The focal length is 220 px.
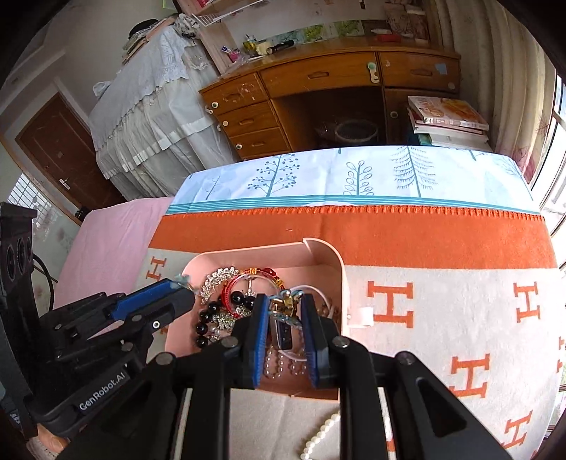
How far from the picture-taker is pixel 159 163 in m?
1.196

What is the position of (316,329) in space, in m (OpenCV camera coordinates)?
(0.014, 0.037, 0.086)

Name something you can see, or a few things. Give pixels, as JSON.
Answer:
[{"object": "pearl string", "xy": [320, 435]}]

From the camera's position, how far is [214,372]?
60 mm

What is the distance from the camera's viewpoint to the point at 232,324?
0.213m

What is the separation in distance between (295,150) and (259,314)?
1.114 m

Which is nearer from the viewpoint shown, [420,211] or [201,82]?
[420,211]

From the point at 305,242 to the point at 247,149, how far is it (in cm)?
109.9

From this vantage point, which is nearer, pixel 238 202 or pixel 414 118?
pixel 238 202

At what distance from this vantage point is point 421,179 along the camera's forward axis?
9.02 inches

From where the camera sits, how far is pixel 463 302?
0.146 meters

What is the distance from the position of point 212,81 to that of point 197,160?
49.0 centimetres

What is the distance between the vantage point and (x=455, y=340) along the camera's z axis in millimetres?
132

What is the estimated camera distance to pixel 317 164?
30.8 centimetres

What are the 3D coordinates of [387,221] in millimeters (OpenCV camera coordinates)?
(114, -24, 218)

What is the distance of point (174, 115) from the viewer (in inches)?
34.49

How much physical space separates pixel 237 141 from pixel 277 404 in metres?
1.198

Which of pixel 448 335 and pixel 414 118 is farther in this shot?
pixel 414 118
